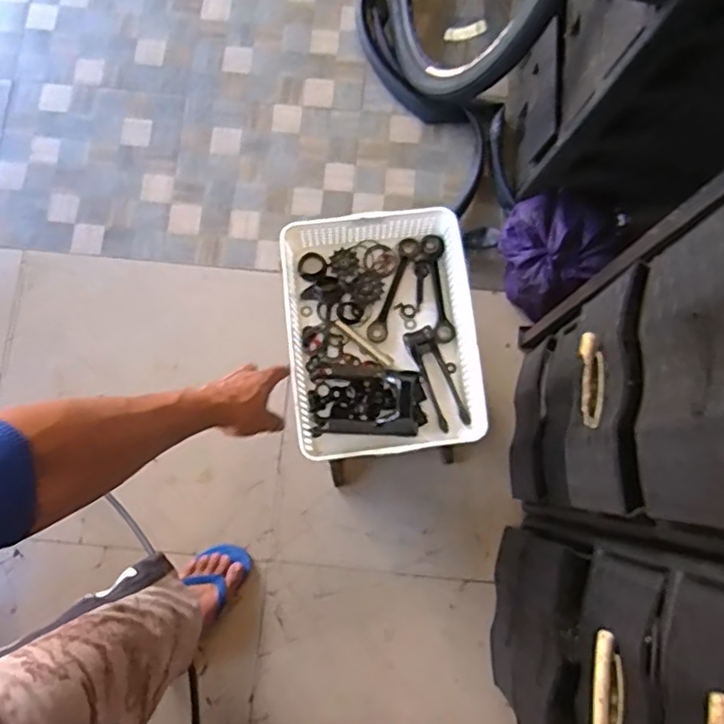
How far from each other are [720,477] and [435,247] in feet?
1.735

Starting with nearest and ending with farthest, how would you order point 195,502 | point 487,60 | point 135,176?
point 487,60, point 195,502, point 135,176

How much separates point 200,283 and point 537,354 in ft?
2.419

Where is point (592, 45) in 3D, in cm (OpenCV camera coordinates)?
(37.3, -51.1, 100.9)

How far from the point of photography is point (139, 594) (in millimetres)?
718

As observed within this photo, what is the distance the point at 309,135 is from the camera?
1.435 m

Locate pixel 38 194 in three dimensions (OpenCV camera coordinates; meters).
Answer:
(-0.715, -0.370, 1.378)

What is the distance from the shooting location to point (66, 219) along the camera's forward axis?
137.3 cm

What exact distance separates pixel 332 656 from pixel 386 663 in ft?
0.349

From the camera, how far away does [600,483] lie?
76.6 centimetres

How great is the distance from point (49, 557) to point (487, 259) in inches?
42.73

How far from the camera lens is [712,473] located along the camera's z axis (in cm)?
53.2

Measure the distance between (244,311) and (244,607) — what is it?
0.620 meters

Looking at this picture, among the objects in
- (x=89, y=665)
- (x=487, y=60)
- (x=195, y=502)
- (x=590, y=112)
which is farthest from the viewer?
(x=195, y=502)

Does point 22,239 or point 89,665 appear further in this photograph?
point 22,239

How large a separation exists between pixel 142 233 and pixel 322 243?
25.42 inches

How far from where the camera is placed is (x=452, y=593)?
1243 mm

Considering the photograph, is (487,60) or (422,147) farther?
(422,147)

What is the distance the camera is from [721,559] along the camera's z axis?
1.912 ft

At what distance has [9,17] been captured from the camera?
1.480 meters

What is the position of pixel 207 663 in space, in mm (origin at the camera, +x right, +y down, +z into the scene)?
(-302, 589, 1217)

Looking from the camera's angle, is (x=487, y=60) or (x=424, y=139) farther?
(x=424, y=139)

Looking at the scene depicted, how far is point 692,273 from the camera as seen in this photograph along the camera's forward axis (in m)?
0.608
